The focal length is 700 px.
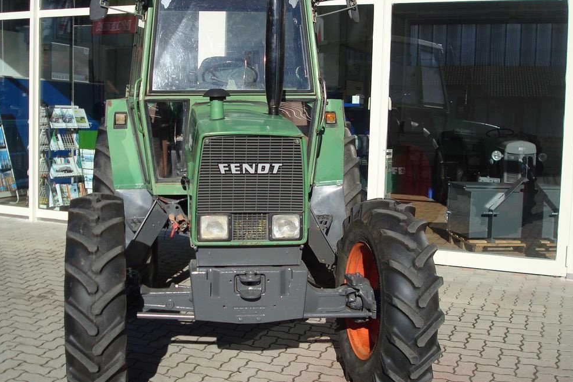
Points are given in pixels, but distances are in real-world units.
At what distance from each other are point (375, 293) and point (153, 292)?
4.18ft

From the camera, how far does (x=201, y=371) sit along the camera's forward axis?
4502 mm

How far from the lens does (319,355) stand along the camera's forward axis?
4858 mm

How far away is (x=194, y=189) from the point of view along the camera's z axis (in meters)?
3.91

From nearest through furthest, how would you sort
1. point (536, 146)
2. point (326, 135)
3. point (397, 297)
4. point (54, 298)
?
point (397, 297) < point (326, 135) < point (54, 298) < point (536, 146)

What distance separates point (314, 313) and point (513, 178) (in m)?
4.13

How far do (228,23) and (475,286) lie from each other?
141 inches

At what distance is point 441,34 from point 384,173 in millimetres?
1584

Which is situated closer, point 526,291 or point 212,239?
point 212,239

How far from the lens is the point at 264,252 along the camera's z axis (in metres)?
3.98

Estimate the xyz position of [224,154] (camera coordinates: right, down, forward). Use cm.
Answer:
(-34, -20, 384)

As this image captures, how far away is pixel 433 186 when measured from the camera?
303 inches

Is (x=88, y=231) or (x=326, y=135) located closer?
(x=88, y=231)

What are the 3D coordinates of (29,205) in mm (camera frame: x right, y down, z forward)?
(-3544, 203, 9537)

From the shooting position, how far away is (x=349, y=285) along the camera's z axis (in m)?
4.02

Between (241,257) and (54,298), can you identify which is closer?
(241,257)

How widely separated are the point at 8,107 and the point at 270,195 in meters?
7.30

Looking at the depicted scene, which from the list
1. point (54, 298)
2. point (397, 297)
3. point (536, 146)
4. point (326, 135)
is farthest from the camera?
point (536, 146)

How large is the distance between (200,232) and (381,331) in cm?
114

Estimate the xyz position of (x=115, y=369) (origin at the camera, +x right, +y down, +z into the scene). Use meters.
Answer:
(-0.90, 0.94, 3.68)

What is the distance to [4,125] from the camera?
32.9ft

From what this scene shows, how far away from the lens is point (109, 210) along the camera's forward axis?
13.1ft

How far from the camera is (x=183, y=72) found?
4.63 metres
